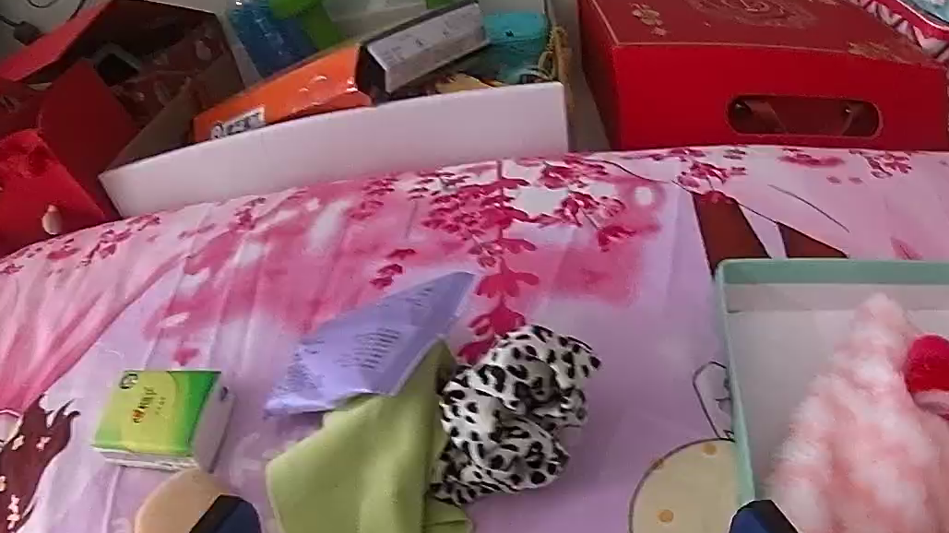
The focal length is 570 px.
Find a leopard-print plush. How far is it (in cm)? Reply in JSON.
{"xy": [507, 407], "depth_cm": 17.4}
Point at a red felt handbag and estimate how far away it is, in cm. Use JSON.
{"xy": [20, 157], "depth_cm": 35.4}
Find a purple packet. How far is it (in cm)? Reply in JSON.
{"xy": [364, 352], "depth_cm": 19.1}
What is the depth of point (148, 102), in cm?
47.8
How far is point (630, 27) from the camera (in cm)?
41.1
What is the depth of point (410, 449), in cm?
18.6
